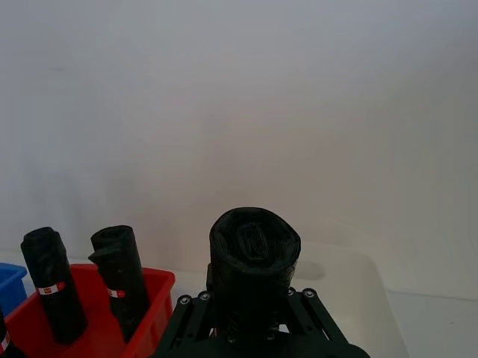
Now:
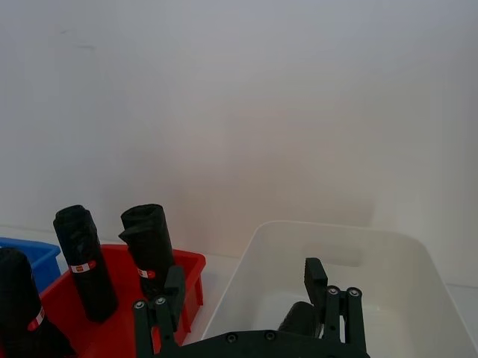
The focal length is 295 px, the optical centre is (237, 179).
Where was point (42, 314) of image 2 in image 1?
[8, 339]
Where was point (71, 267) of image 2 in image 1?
[38, 289]
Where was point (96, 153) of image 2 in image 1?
[66, 173]
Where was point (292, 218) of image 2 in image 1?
hidden
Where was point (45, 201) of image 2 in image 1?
[10, 221]
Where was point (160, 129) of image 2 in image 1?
[131, 151]
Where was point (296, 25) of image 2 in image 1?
[257, 60]
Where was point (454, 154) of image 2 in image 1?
[397, 175]
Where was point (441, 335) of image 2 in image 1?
[383, 339]
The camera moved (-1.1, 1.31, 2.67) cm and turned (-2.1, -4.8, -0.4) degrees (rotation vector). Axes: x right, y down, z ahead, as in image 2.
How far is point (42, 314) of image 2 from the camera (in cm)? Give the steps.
Same point in image 1: (8, 339)
Lens distortion: small
With the camera's turn undone = (8, 339) rotated by (2.1, 4.8, 0.4) degrees = (48, 315)
Parallax in x = 48 − 42 = 6 px, too small to triangulate
Depth by eye ≈ 29.1 cm
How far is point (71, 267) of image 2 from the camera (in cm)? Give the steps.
Same point in image 1: (38, 289)
Lens distortion: small
With the camera's turn undone = (38, 289) rotated by (2.1, 4.8, 0.4) degrees = (74, 270)
Parallax in x = 74 − 71 = 3 px, too small to triangulate
Depth by eye ≈ 35.9 cm
